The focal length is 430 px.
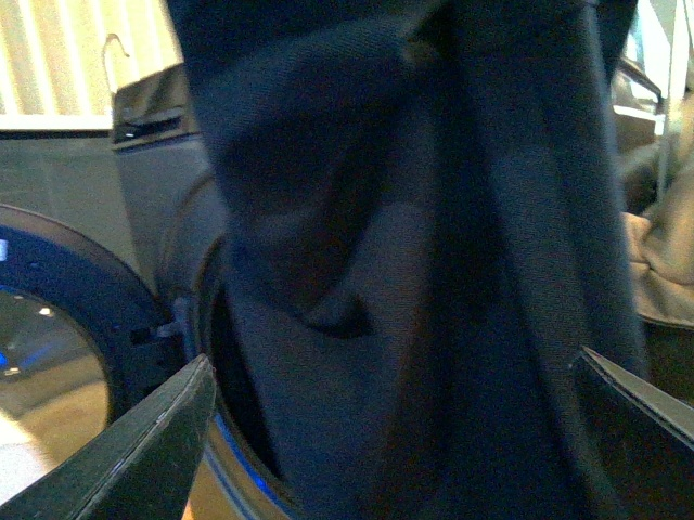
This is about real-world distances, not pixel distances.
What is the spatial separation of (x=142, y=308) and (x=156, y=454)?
1.577 ft

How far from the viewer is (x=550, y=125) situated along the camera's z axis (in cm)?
10.4

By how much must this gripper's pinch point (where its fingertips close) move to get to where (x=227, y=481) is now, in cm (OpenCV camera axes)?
(-16.3, 25.7, 45.2)

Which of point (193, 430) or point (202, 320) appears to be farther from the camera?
point (202, 320)

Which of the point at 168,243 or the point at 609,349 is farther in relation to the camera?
the point at 168,243

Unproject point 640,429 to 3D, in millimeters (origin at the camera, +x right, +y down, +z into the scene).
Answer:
(53, 30, 78)

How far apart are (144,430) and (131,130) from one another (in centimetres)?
52.1

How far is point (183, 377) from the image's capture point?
0.290 ft

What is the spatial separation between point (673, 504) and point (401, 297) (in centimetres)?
7.6

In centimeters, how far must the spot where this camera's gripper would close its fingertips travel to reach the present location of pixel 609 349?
5.8

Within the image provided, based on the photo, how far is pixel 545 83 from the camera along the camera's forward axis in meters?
0.10

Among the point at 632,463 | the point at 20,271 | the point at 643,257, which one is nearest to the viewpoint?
the point at 632,463

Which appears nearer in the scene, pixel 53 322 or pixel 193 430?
pixel 193 430

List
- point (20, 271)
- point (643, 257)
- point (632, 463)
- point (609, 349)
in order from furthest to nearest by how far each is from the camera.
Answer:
point (20, 271) > point (643, 257) > point (609, 349) > point (632, 463)

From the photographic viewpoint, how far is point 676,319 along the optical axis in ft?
0.72

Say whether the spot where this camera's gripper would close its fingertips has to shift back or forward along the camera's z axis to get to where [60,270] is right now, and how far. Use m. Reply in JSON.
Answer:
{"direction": "forward", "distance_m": 0.366}

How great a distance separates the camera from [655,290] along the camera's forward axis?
0.23m

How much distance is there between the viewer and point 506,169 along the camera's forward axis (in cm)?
11.0

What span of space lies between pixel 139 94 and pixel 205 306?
0.26 meters

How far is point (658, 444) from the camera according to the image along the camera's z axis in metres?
0.07

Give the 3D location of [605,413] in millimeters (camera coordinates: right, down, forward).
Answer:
(52, 30, 87)

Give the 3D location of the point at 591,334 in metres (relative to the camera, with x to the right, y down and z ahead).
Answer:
(0.061, 0.017, 0.108)

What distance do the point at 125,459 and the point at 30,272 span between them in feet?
1.63

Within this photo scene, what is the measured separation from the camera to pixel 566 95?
0.10m

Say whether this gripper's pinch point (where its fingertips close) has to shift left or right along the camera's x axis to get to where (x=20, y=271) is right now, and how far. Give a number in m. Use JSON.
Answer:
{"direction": "left", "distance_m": 0.359}

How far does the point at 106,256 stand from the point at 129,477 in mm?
490

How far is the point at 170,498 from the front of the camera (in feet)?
0.27
